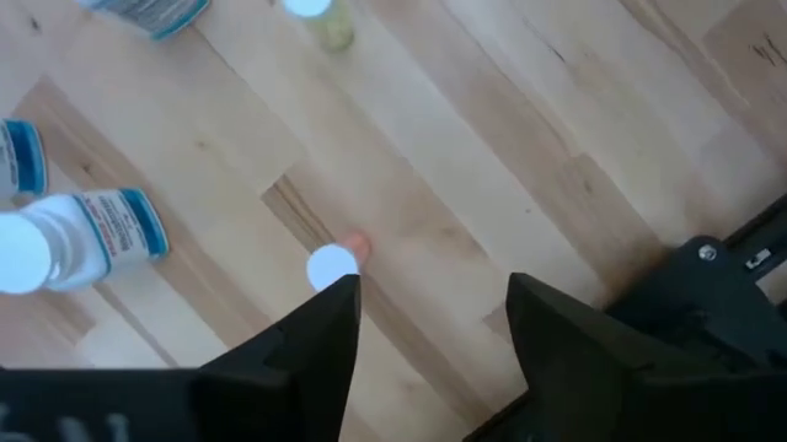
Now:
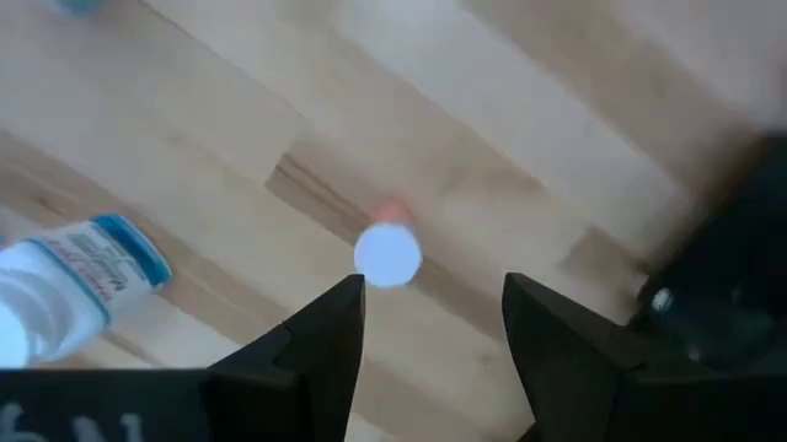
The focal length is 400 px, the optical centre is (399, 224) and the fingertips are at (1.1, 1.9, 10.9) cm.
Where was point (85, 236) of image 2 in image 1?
[111, 201]
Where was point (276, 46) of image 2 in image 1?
[295, 91]
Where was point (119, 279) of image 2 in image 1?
[127, 241]
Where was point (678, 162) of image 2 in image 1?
[597, 256]
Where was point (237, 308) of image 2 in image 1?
[212, 292]
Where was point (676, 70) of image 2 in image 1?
[604, 183]
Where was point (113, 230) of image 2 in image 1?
[133, 202]
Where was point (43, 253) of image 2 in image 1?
[78, 206]
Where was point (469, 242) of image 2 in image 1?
[414, 281]
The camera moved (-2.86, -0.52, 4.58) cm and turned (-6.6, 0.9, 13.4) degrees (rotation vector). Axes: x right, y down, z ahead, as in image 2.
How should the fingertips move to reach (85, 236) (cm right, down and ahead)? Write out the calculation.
In image 1: (111, 201)
Lens distortion: small
Without the rotation = (111, 201) rotated by (6.6, -0.9, -13.4) degrees = (98, 224)
Parallax in x = 98 - 85 = 13 px
Pixels from centre = 98 - 399 = -301 px
Depth = (focal length · move right - pixels from centre · move ahead) / parallax = (400 · (-2.86) - (-301) · 4.58) / 13 = (-1144 - (-1378.58)) / 13 = 234.58 / 13 = 18.0 cm
Right of the camera ≈ -14.3 cm
Down from the camera ≈ 0.5 cm
Offset = (right, down, depth) - fingertips = (-14.3, 0.5, 18.0) - (1.1, 1.9, 10.9) = (-15.4, -1.4, 7.1) cm
If I closed now, would that point be between the fingertips? no
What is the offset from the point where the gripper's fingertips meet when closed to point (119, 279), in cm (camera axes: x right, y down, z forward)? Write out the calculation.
In image 1: (127, 241)
Lens distortion: small
Without the rotation = (127, 241) rotated by (6.6, -0.9, -13.4) degrees = (126, 259)
Parallax in y = 259 - 279 = -20 px
Pixels from centre = 259 - 224 = 35 px
Depth = (focal length · move down - pixels from centre · move ahead) / parallax = (400 · (-0.52) - 35 · 4.58) / (-20) = (-208 - 160.3) / (-20) = -368.3 / (-20) = 18.4 cm
Right of the camera = (x - centre x) · depth / focal length = (119 - 399) · 18.4 / 400 = -12.9 cm
Down from the camera = (y - centre y) · depth / focal length = (279 - 224) · 18.4 / 400 = 2.5 cm
Offset = (right, down, depth) - fingertips = (-12.9, 2.5, 18.4) - (1.1, 1.9, 10.9) = (-14.0, 0.6, 7.5) cm
If I closed now, would that point be between the fingertips? no
